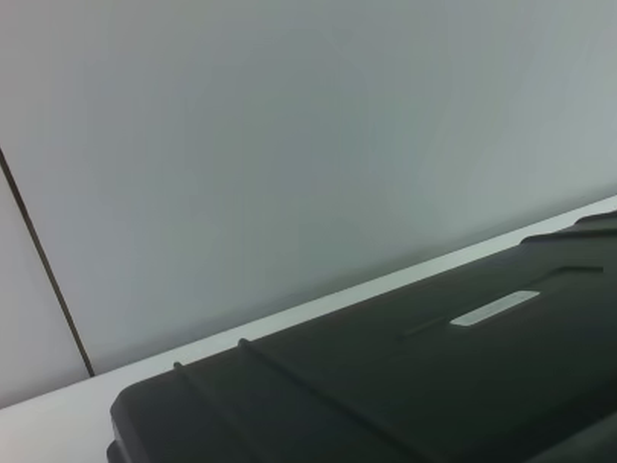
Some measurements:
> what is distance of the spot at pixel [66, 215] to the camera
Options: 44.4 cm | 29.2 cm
44.4 cm
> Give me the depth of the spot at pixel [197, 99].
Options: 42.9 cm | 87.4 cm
42.9 cm
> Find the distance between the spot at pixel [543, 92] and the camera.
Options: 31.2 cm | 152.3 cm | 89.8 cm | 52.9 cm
52.9 cm
